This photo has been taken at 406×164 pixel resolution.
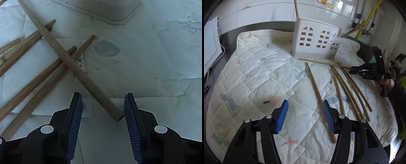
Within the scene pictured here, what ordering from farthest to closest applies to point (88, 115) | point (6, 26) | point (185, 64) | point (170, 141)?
point (6, 26), point (185, 64), point (88, 115), point (170, 141)

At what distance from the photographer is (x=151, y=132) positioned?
3.28 inches

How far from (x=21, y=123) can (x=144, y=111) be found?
0.090 metres

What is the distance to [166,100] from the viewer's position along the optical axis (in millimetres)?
133

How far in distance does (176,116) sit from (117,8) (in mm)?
115

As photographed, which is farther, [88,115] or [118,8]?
[118,8]

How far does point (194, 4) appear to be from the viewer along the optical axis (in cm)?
19.4

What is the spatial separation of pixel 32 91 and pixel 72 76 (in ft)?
0.119

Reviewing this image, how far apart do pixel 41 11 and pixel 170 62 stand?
0.154m

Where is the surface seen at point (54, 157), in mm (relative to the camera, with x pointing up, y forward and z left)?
(-34, 70, 20)

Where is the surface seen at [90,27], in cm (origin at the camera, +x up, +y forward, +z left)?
(5.5, 17.0, 1.1)

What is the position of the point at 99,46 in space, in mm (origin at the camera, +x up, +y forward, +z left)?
(34, 159, 2)

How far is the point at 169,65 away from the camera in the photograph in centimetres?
15.0

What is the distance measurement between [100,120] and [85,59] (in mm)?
56

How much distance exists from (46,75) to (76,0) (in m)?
0.093

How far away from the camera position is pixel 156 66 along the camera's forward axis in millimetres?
149

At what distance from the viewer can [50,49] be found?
155 mm

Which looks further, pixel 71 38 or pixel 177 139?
pixel 71 38

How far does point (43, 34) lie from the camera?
0.161m

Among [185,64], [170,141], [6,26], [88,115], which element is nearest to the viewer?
[170,141]

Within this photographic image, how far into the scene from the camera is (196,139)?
0.117m

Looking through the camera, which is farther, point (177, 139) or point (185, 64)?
point (185, 64)

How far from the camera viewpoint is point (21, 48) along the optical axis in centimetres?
15.1
